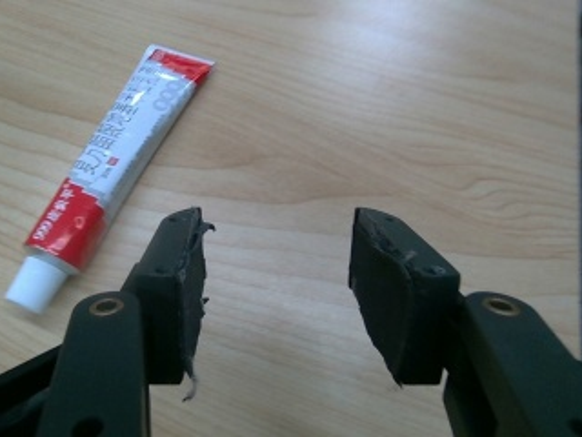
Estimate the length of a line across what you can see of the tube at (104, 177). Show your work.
Real span ≈ 2.3 cm
Edge pixels: (77, 160), (129, 193)
Apparent span = √((129 - 77)² + (193 - 160)²) = 62 px
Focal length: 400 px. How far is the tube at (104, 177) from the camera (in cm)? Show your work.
Depth = focal length · real span / apparent span = 400 · 2.3 / 62 = 14.8 cm
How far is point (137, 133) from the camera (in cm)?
15.9
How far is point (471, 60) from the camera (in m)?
0.213
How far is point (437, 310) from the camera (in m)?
0.072
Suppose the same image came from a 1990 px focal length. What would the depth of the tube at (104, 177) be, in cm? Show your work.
Depth = focal length · real span / apparent span = 1990 · 2.3 / 62 = 73.8 cm
